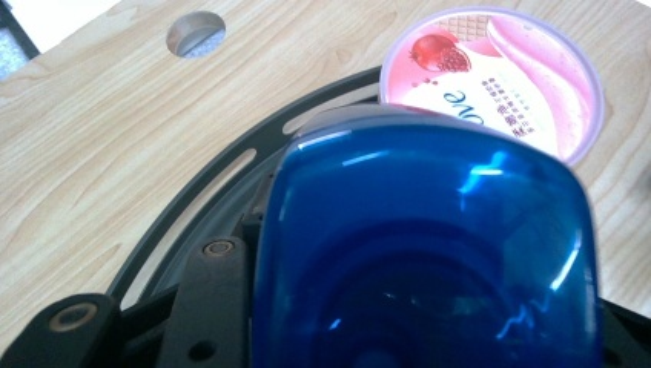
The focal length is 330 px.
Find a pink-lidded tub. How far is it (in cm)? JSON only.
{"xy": [495, 77], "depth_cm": 15.1}
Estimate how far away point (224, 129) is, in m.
0.237
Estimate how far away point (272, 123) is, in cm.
19.5
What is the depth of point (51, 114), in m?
0.254
